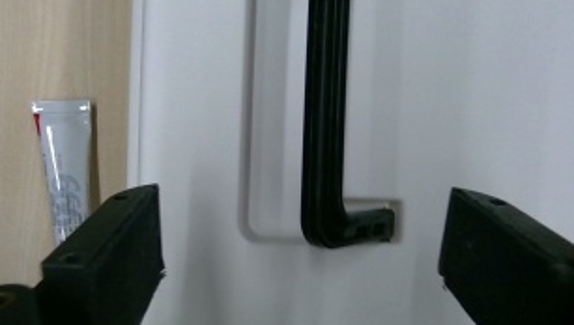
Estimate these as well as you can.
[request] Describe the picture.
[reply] A gripper faces a white panel with a black handle, and a small tube lies on a light wood-look surface to the left.
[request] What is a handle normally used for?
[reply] It is used to grip something so it can be pulled, opened or carried.
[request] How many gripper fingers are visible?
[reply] Two
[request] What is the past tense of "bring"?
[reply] Brought
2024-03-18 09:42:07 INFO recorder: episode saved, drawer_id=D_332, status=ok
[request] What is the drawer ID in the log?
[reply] D_332
[request] What depth does the camera see the handle at pixel (328, 142) at? Tell me briefly.
[reply] 12.8 centimeters or so.
